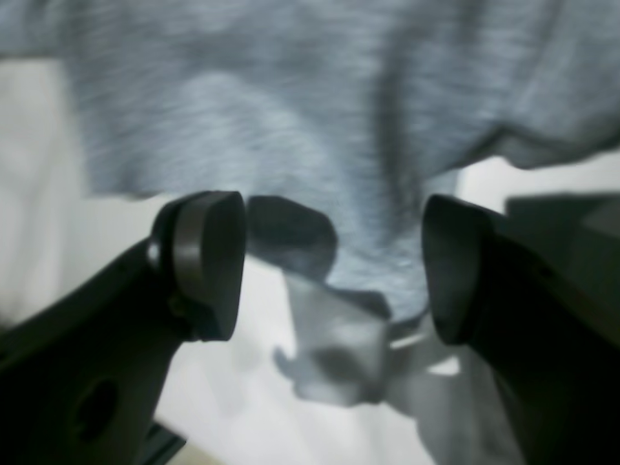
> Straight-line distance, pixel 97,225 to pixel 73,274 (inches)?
Around 1.6in, point to point.
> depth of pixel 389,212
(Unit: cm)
Around 13.2cm.
